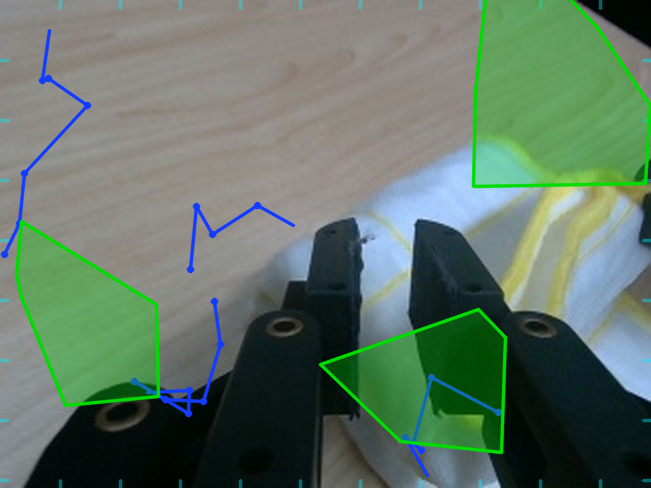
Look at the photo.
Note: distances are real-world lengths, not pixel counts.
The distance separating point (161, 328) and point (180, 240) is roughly 1.4 in.
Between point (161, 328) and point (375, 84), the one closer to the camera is point (161, 328).
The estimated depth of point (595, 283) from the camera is 4.8 in.
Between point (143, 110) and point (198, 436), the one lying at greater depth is point (143, 110).
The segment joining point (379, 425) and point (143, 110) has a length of 6.7 in.
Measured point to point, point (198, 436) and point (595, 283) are 4.4 in apart.
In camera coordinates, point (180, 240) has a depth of 6.6 in.
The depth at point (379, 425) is 4.4 in.
